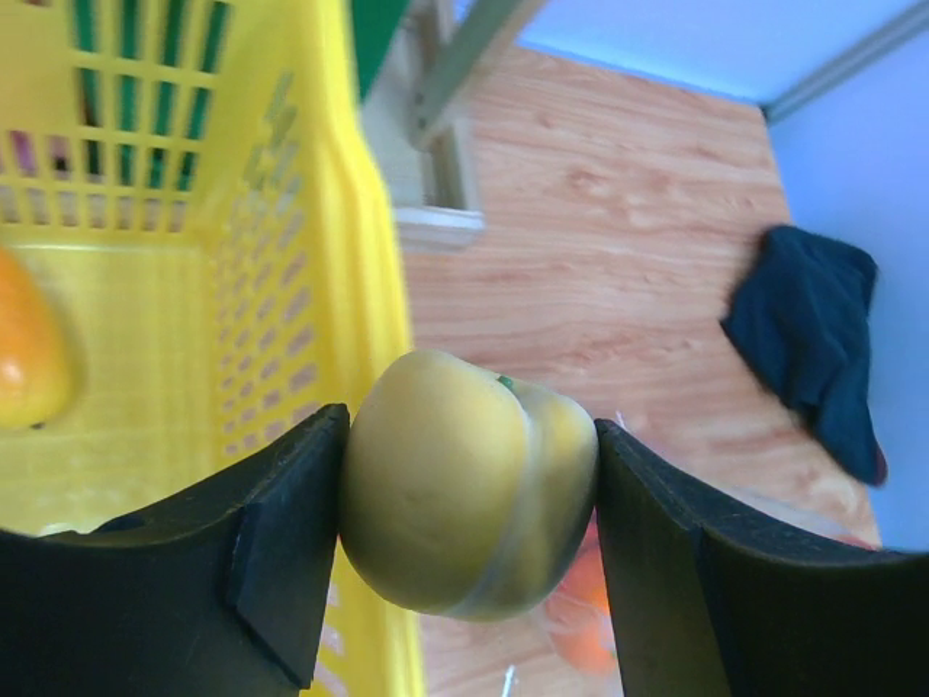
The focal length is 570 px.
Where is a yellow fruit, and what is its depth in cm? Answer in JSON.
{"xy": [469, 475], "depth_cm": 10.9}
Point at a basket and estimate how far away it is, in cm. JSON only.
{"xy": [195, 199], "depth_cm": 34.6}
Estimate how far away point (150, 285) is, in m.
0.376
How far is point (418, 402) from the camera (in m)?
0.116
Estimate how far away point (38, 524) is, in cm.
31.9
